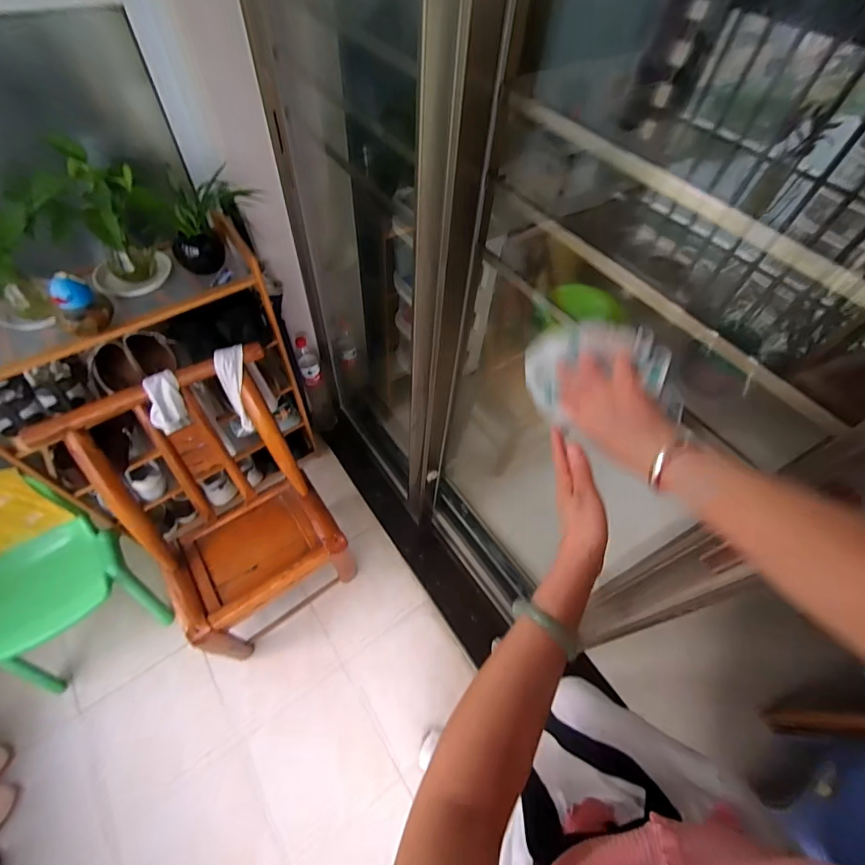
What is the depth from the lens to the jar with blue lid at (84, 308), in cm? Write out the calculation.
Edge pixels: (47, 282), (109, 326)
Real size across the line of sight ≈ 14.3 cm
Apparent size = √((109 − 47)² + (326 − 282)²) = 76 px
Focal length ≈ 430 px
Distance = focal length × real size / apparent size = 430 × 14.3 / 76 = 80.9 cm
